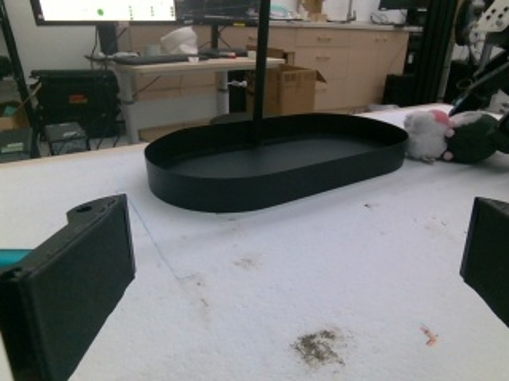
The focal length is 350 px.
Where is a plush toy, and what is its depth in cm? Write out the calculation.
Location: (462, 138)
Edge pixels: (470, 162), (474, 111)
Apparent size = √((474 − 470)² + (162 − 111)²) = 51 px
True size ≈ 5.6 cm
Distance from the camera = focal length × true size ÷ apparent size = 350 × 5.6 ÷ 51 = 38.4 cm
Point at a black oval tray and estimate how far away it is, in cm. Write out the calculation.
Location: (252, 164)
Edge pixels: (148, 178), (406, 145)
Apparent size = √((406 − 148)² + (178 − 145)²) = 260 px
True size ≈ 25.8 cm
Distance from the camera = focal length × true size ÷ apparent size = 350 × 25.8 ÷ 260 = 34.7 cm
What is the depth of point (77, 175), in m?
0.341
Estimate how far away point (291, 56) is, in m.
2.607
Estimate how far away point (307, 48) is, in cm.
269.2
